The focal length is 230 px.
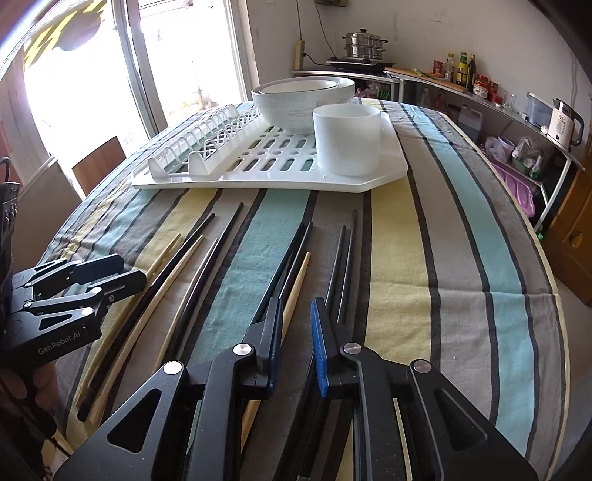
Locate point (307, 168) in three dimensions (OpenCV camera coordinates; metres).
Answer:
(0.014, -0.086, 0.235)

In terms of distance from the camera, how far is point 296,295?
14.7 cm

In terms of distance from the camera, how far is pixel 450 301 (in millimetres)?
130

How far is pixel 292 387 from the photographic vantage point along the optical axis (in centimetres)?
11.0

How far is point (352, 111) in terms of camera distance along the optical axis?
0.207m

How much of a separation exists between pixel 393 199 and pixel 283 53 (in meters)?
1.492

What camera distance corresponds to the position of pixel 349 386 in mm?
65

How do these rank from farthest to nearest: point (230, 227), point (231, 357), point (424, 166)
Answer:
point (424, 166) → point (230, 227) → point (231, 357)

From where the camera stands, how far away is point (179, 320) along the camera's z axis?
0.465 feet

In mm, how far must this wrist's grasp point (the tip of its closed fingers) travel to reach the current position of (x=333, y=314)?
25

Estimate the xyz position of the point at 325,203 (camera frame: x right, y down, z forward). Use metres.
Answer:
(0.029, -0.041, 0.206)

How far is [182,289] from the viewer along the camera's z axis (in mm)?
159

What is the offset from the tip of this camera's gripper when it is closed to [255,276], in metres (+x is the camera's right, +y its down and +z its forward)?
(-0.029, -0.016, 0.032)

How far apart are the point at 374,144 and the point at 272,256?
0.459 ft

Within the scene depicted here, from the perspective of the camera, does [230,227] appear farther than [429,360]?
Yes

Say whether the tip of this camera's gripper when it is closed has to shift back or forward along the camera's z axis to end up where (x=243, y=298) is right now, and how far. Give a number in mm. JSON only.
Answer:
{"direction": "forward", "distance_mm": 21}

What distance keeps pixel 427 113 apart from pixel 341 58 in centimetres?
103.0

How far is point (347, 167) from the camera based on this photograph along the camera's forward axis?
0.667 ft

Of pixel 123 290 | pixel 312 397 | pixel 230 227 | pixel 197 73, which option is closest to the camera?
pixel 312 397

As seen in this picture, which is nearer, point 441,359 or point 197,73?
point 441,359

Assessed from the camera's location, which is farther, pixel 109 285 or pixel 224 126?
pixel 224 126

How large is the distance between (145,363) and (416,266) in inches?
8.22

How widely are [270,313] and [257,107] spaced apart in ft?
0.981

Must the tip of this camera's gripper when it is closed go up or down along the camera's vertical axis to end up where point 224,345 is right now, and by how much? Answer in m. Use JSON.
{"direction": "down", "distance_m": 0.024}

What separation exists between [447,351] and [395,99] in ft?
4.229

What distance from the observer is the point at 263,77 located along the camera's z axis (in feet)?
3.653

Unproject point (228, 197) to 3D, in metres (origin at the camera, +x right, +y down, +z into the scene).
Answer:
(-0.068, -0.054, 0.229)
